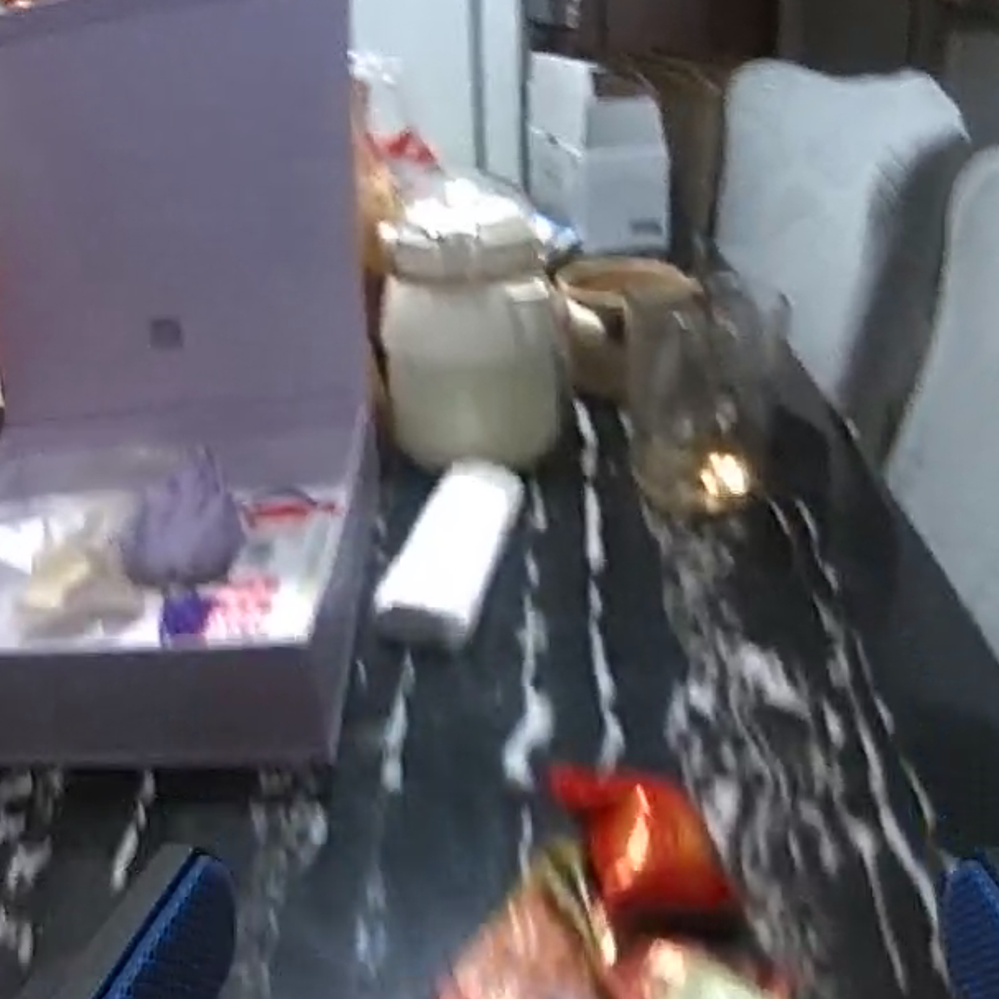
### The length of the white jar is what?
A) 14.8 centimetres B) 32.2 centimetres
A) 14.8 centimetres

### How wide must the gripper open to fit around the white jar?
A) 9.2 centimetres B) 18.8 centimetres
A) 9.2 centimetres

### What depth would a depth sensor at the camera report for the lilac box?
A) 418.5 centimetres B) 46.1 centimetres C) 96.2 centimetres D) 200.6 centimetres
B) 46.1 centimetres

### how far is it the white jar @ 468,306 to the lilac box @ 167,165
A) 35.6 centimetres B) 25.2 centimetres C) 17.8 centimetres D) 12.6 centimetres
C) 17.8 centimetres

